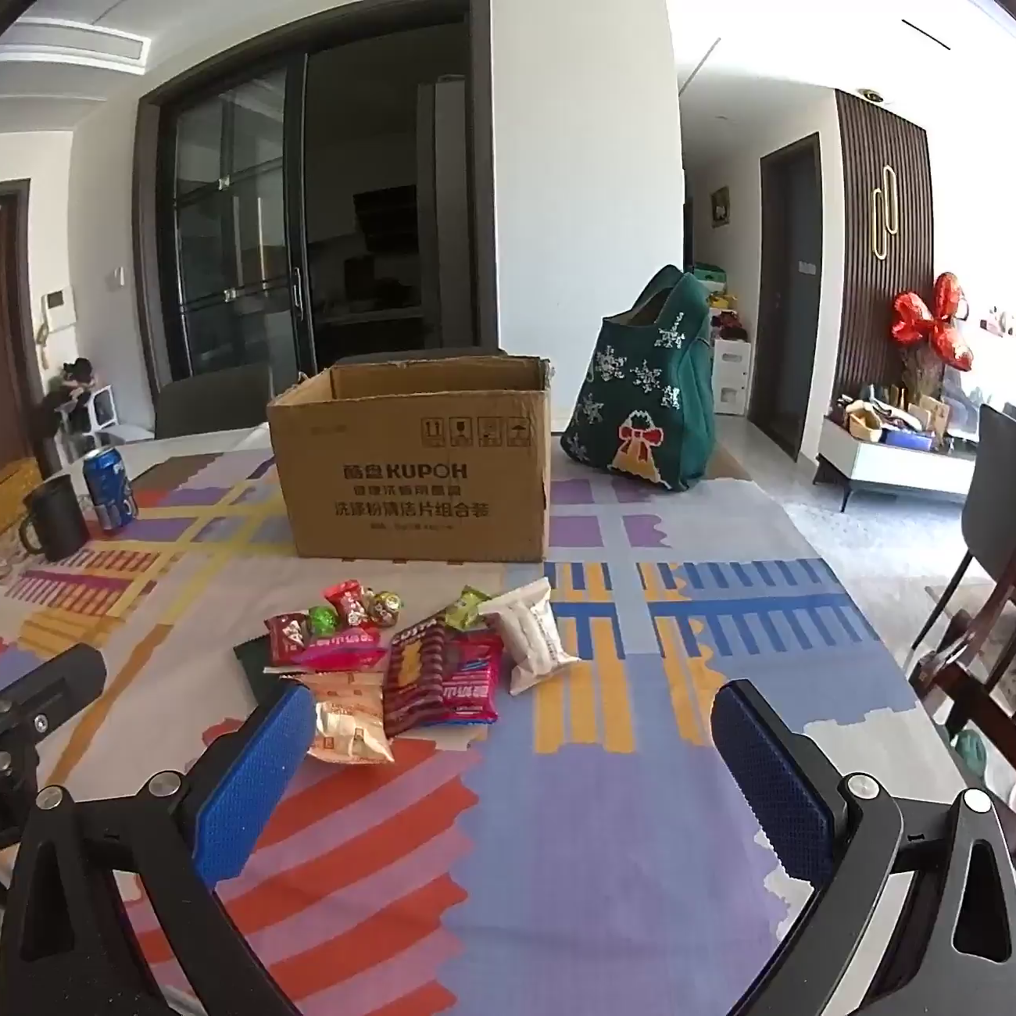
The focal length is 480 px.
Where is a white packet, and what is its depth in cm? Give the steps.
Position in the image: (522, 615)
Opposite edges: (511, 591), (545, 677)
Apparent size = sqrt((545 - 511)^2 + (677 - 591)^2) = 92 px
Physical size: about 5.9 cm
Depth = focal length * physical size / apparent size = 480 * 5.9 / 92 = 30.8 cm
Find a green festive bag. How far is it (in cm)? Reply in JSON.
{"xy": [644, 417], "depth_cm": 50.0}
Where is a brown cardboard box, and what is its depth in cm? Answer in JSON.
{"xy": [422, 460], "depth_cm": 36.5}
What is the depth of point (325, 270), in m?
3.02
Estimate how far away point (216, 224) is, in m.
1.37
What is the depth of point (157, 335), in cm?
153.4
